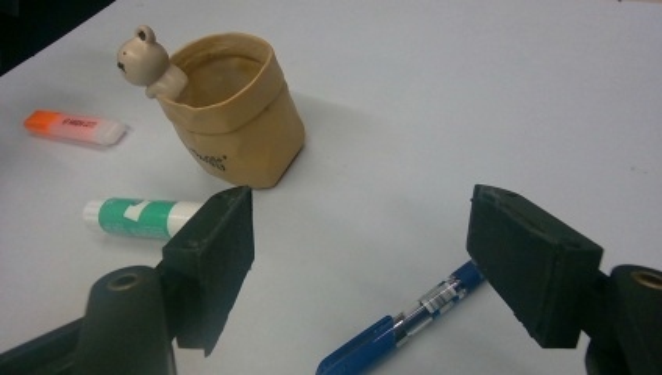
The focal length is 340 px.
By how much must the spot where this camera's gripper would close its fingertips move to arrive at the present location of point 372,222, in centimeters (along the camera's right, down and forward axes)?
(1.6, 1.5, 8.9)

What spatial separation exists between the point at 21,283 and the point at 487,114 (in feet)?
1.111

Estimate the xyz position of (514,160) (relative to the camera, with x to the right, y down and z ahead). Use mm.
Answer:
(112, -16, 205)

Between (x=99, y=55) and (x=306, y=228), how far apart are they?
15.03 inches

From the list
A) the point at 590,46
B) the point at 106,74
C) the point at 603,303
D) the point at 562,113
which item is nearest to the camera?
the point at 603,303

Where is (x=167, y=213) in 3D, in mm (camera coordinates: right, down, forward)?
(-99, 16, 206)

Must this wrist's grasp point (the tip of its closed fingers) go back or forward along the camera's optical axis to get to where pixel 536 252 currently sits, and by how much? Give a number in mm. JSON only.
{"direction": "back", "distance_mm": 41}

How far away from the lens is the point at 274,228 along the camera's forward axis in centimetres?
21.4

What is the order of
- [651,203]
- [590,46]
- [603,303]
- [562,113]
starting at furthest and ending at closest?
[590,46]
[562,113]
[651,203]
[603,303]

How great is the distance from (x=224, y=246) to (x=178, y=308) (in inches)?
0.63

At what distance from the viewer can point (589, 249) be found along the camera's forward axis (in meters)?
0.065

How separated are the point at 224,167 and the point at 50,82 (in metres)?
0.337

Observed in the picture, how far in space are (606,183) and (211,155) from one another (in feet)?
0.737

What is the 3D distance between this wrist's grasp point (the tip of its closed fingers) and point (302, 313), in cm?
9.3

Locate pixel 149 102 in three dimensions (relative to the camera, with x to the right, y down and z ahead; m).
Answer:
(-0.176, -0.082, 0.327)

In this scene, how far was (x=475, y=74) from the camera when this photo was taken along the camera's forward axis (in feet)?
0.835

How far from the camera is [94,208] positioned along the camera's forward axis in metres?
0.223

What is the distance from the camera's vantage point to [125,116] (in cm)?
32.2

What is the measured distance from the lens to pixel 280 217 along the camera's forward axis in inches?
8.55

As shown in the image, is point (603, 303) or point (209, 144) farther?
point (209, 144)

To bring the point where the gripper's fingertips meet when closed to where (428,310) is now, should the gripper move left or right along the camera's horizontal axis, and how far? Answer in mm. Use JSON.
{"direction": "right", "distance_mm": 37}

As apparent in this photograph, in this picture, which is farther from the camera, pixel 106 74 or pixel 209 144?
pixel 106 74

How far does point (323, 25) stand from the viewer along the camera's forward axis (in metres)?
0.338

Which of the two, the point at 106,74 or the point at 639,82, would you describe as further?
the point at 106,74

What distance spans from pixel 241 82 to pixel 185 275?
0.200 meters

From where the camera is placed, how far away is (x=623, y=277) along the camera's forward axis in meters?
0.062

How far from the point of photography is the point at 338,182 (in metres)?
0.224
